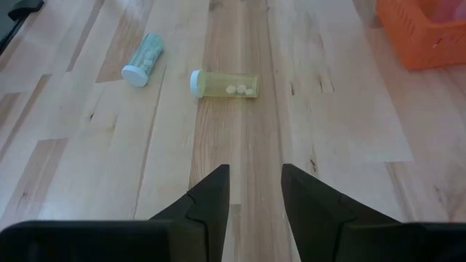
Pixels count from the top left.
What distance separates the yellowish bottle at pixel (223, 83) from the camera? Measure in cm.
23.8cm
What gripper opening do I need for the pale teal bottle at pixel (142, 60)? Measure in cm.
2.7cm
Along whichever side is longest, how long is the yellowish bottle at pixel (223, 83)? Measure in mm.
64mm
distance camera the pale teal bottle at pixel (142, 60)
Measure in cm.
26.4cm
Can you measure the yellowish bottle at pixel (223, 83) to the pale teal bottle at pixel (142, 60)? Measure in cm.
10.1cm
